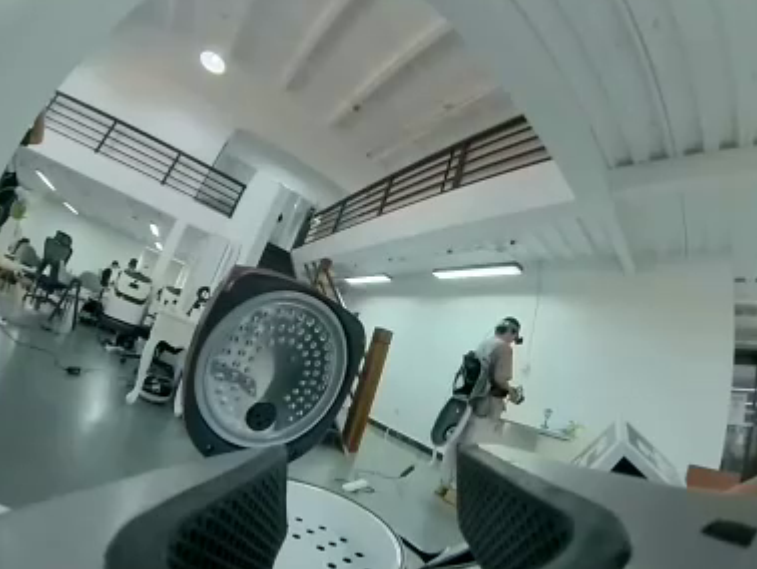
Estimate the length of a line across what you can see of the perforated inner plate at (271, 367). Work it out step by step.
True size ≈ 22.6 cm
Edges: (212, 429), (330, 311)
Apparent size = √((330 - 212)² + (429 - 311)²) = 167 px
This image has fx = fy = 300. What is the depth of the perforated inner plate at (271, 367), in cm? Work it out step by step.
Distance = focal length × true size / apparent size = 300 × 22.6 / 167 = 40.6 cm
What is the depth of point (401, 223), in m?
3.471
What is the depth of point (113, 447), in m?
1.244
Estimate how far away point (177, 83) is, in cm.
470.6
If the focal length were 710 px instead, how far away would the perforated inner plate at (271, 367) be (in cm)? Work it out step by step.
Distance = focal length × true size / apparent size = 710 × 22.6 / 167 = 96.1 cm
